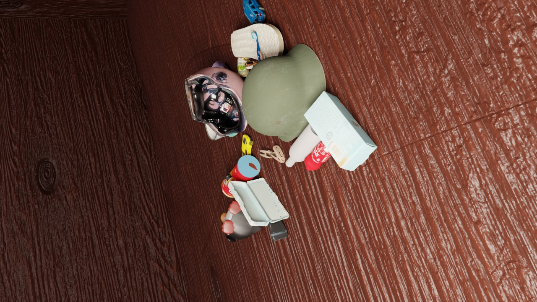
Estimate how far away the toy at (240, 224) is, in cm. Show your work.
Edges: (231, 202), (259, 230)
True span ≈ 14.9 cm
Span in pixels = √((259 − 231)² + (230 − 202)²) = 40 px
Focal length ≈ 380 px
Distance = focal length × true span / span in pixels = 380 × 14.9 / 40 = 141.6 cm
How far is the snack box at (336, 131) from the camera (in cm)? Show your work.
Edges: (314, 101), (364, 162)
True span ≈ 16.9 cm
Span in pixels = √((364 − 314)² + (162 − 101)²) = 79 px
Distance = focal length × true span / span in pixels = 380 × 16.9 / 79 = 81.3 cm
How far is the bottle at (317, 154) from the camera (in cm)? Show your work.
Edges: (306, 168), (326, 148)
True span ≈ 6.8 cm
Span in pixels = √((326 − 306)² + (168 − 148)²) = 28 px
Distance = focal length × true span / span in pixels = 380 × 6.8 / 28 = 92.3 cm
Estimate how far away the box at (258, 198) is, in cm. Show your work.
Edges: (239, 181), (266, 226)
True span ≈ 16.6 cm
Span in pixels = √((266 − 239)² + (226 − 181)²) = 52 px
Distance = focal length × true span / span in pixels = 380 × 16.6 / 52 = 121.3 cm
